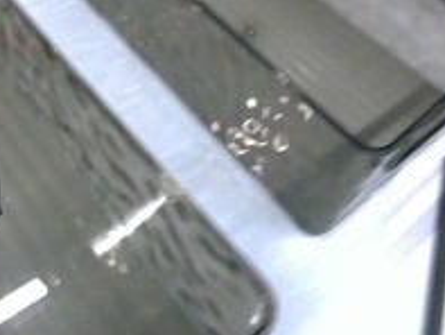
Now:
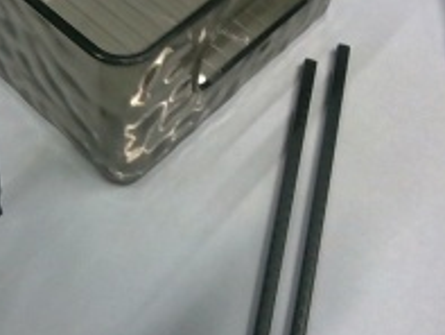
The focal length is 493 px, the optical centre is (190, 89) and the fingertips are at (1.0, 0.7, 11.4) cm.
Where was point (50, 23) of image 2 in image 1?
[312, 109]
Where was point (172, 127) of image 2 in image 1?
[361, 197]
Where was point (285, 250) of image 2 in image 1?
out of view
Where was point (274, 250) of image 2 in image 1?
[437, 294]
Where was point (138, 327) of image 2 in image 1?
out of view
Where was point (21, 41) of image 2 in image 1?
[258, 115]
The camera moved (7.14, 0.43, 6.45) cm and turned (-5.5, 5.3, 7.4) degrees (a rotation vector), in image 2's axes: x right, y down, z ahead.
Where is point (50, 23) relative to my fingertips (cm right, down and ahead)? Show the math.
Same point in image 1: (312, 109)
Lens distortion: small
Corrected for the turn = (312, 109) rotated by (5.5, -5.3, -7.4) degrees = (263, 49)
Parallax in x = 263 - 50 = 213 px
Pixels from centre = 263 - 190 = 73 px
Depth = (focal length · move right - pixels from centre · move ahead) / parallax = (493 · 7.14 - 73 · 6.45) / 213 = (3520.02 - 470.85) / 213 = 3049.17 / 213 = 14.3 cm
Right of the camera = (x - centre x) · depth / focal length = (50 - 190) · 14.3 / 493 = -4.1 cm
Down from the camera = (y - centre y) · depth / focal length = (23 - 89) · 14.3 / 493 = -1.9 cm
Offset = (right, down, depth) - fingertips = (-4.1, -1.9, 14.3) - (1.0, 0.7, 11.4) = (-5.1, -2.6, 2.9) cm
Between the fingers? no
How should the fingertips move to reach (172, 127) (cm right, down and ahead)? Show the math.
Same point in image 1: (361, 197)
Lens distortion: small
Corrected for the turn = (361, 197) rotated by (5.5, -5.3, -7.4) degrees = (318, 127)
Parallax in x = 318 - 172 = 146 px
Pixels from centre = 318 - 190 = 128 px
Depth = (focal length · move right - pixels from centre · move ahead) / parallax = (493 · 7.14 - 128 · 6.45) / 146 = (3520.02 - 825.6) / 146 = 2694.42 / 146 = 18.5 cm
Right of the camera = (x - centre x) · depth / focal length = (172 - 190) · 18.5 / 493 = -0.7 cm
Down from the camera = (y - centre y) · depth / focal length = (127 - 89) · 18.5 / 493 = 1.4 cm
Offset = (right, down, depth) - fingertips = (-0.7, 1.4, 18.5) - (1.0, 0.7, 11.4) = (-1.7, 0.7, 7.1) cm
Between the fingers? no
